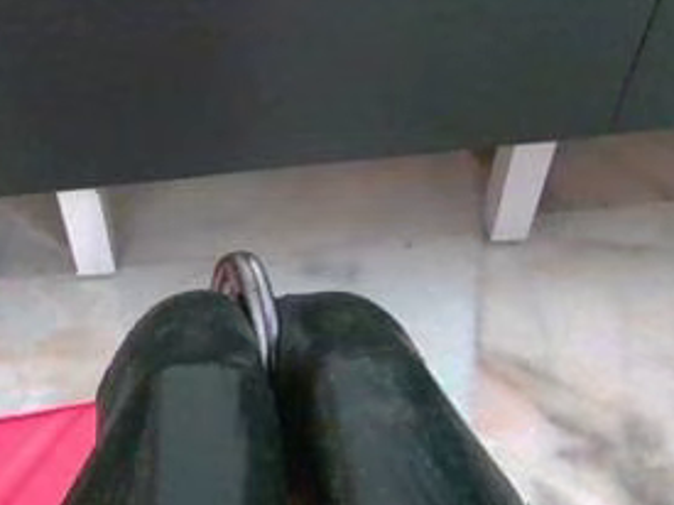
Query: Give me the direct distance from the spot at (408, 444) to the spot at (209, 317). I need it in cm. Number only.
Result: 2.1
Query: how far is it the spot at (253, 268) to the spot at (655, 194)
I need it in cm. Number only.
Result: 98.8
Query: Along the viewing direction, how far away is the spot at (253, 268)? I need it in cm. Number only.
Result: 9.5
